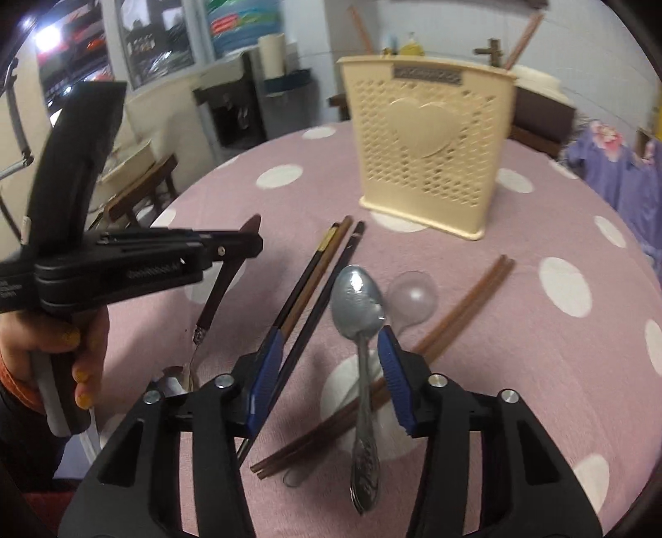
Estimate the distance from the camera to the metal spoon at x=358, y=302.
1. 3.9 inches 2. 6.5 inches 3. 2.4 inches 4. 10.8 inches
2
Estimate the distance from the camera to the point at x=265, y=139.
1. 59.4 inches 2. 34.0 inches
2
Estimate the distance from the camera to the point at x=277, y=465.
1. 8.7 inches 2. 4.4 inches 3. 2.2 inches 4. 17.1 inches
2
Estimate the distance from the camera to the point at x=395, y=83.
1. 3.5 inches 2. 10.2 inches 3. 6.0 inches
3
